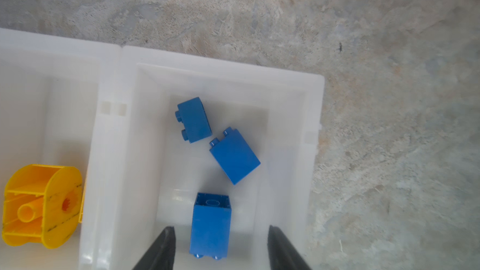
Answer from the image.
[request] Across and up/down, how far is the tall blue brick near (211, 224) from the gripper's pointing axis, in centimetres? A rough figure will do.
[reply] 1 cm left, 4 cm down.
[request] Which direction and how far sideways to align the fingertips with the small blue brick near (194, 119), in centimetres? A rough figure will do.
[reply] 2 cm left.
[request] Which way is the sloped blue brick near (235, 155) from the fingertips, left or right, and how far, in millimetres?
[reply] 14 mm right.
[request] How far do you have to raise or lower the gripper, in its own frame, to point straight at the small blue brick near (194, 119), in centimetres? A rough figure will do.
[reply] 3 cm up.
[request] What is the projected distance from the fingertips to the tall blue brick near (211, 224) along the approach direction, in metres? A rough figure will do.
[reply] Around 0.04 m.
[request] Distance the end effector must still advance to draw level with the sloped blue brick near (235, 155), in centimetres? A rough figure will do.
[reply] Around 8 cm.
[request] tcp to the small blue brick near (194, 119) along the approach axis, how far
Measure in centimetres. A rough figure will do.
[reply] Around 8 cm.
